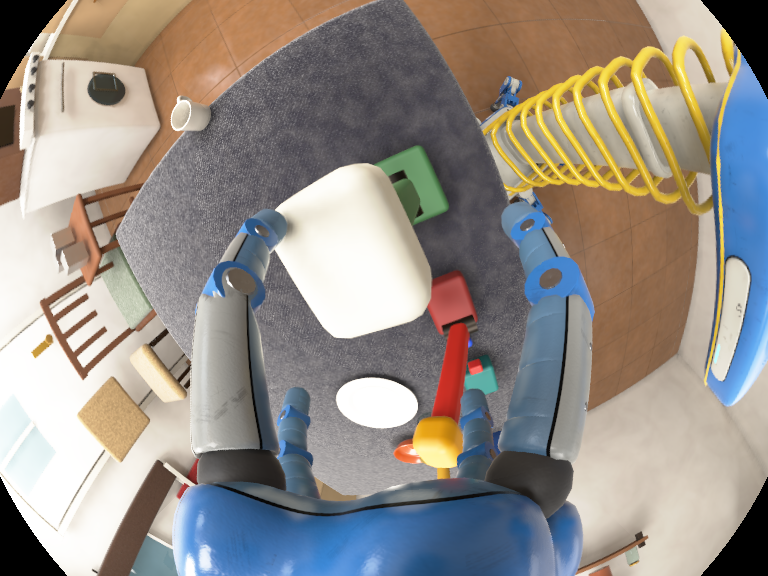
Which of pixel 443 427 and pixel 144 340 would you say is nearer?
pixel 443 427

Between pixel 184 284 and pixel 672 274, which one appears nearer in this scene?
pixel 184 284

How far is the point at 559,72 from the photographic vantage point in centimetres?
78.2

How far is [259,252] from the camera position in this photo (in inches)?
3.19

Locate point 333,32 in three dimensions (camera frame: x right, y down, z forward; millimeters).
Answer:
(-108, -546, 350)

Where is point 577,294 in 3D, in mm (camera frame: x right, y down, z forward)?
(49, 2, 53)

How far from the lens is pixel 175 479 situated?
4.007 ft

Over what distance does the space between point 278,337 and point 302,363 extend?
0.11 meters

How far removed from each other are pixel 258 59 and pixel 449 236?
1.42m

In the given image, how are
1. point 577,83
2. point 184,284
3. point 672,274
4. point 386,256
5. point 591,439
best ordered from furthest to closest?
point 591,439 → point 672,274 → point 184,284 → point 577,83 → point 386,256

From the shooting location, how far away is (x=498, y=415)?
0.78 m

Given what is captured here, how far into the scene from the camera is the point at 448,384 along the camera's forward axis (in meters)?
0.35

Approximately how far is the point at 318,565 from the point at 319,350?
28.27 inches

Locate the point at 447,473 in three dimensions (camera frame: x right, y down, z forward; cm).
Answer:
(25.3, 73.8, 82.0)

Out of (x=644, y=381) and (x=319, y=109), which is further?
(x=644, y=381)

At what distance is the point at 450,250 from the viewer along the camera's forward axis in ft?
1.80

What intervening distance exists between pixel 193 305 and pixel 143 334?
163.7 centimetres

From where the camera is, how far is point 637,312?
1.31 meters

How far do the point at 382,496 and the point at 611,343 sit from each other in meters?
2.33

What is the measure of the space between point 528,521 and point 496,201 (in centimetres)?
56.3

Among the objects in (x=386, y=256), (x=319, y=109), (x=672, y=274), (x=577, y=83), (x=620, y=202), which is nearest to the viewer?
(x=386, y=256)

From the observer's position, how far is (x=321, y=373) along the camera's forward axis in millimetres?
740

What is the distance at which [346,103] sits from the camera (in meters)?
0.43
